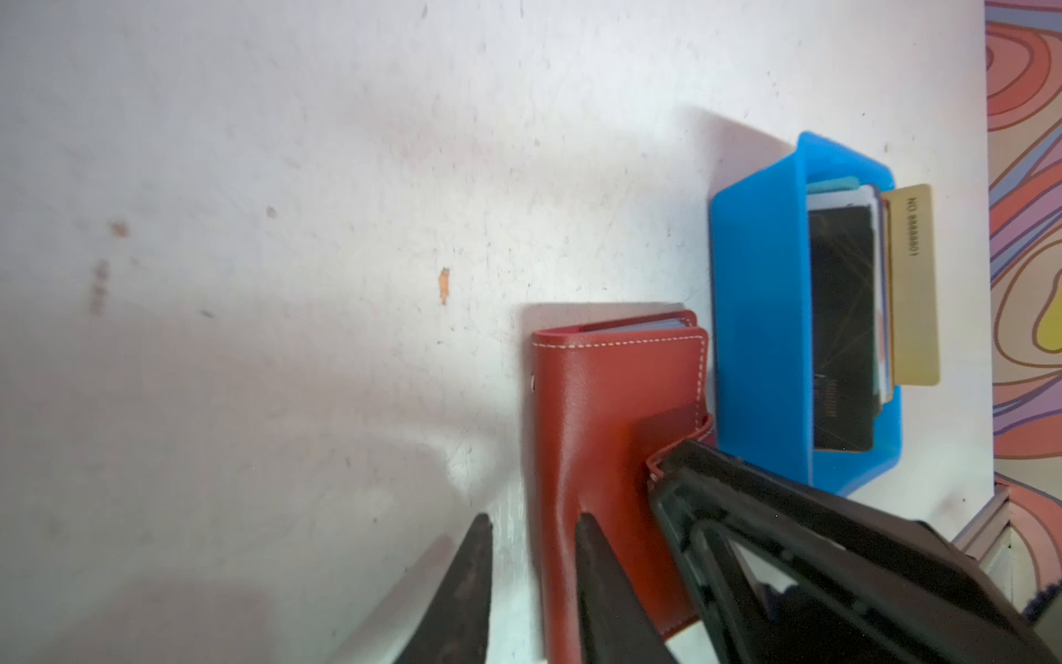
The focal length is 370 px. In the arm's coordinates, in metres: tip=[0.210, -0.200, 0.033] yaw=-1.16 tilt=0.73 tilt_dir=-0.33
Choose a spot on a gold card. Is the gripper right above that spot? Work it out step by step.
Gold card: pixel (913, 288)
Going straight down, the gripper lands at: (493, 508)
Gap right in the image ≈ 0.188 m
Gap up in the image ≈ 0.070 m
Image right, in the arm's axes = (cos(yaw), sin(yaw)) = (cos(-1.16), sin(-1.16)) = (0.399, -0.917)
Image up, in the arm's axes = (-sin(yaw), cos(yaw)) = (0.917, 0.399)
Move = gap right * image right + gap up * image up = 0.188 * (0.399, -0.917) + 0.070 * (0.917, 0.399) = (0.139, -0.144) m
Target = tip + move = (0.210, -0.200) + (0.139, -0.144) = (0.349, -0.344) m
Distance to move = sqrt(0.139^2 + (-0.144)^2) = 0.200 m
Lined up (within 0.02 m)? 0.200 >= 0.02, so no
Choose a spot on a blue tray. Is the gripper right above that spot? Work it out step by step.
Blue tray: pixel (758, 316)
Going straight down, the gripper lands at: (493, 508)
Gap right in the image ≈ 0.103 m
Gap up in the image ≈ 0.057 m
Image right, in the arm's axes = (cos(yaw), sin(yaw)) = (cos(-1.16), sin(-1.16)) = (0.399, -0.917)
Image up, in the arm's axes = (-sin(yaw), cos(yaw)) = (0.917, 0.399)
Move = gap right * image right + gap up * image up = 0.103 * (0.399, -0.917) + 0.057 * (0.917, 0.399) = (0.093, -0.072) m
Target = tip + move = (0.210, -0.200) + (0.093, -0.072) = (0.303, -0.272) m
Distance to move = sqrt(0.093^2 + (-0.072)^2) = 0.118 m
Lined up (within 0.02 m)? 0.118 >= 0.02, so no
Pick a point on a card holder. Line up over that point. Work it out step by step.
Card holder: pixel (621, 390)
Going straight down, the gripper lands at: (493, 508)
Gap right in the image ≈ 0.038 m
Gap up in the image ≈ 0.032 m
Image right, in the arm's axes = (cos(yaw), sin(yaw)) = (cos(-1.16), sin(-1.16)) = (0.399, -0.917)
Image up, in the arm's axes = (-sin(yaw), cos(yaw)) = (0.917, 0.399)
Move = gap right * image right + gap up * image up = 0.038 * (0.399, -0.917) + 0.032 * (0.917, 0.399) = (0.045, -0.022) m
Target = tip + move = (0.210, -0.200) + (0.045, -0.022) = (0.255, -0.222) m
Distance to move = sqrt(0.045^2 + (-0.022)^2) = 0.050 m
Lined up already (within 0.02 m)? 0.050 >= 0.02, so no
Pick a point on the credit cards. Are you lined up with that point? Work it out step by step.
Credit cards: pixel (842, 321)
Going straight down, the gripper lands at: (493, 508)
Gap right in the image ≈ 0.136 m
Gap up in the image ≈ 0.054 m
Image right, in the arm's axes = (cos(yaw), sin(yaw)) = (cos(-1.16), sin(-1.16)) = (0.399, -0.917)
Image up, in the arm's axes = (-sin(yaw), cos(yaw)) = (0.917, 0.399)
Move = gap right * image right + gap up * image up = 0.136 * (0.399, -0.917) + 0.054 * (0.917, 0.399) = (0.104, -0.103) m
Target = tip + move = (0.210, -0.200) + (0.104, -0.103) = (0.314, -0.303) m
Distance to move = sqrt(0.104^2 + (-0.103)^2) = 0.146 m
Lined up (within 0.02 m)? 0.146 >= 0.02, so no
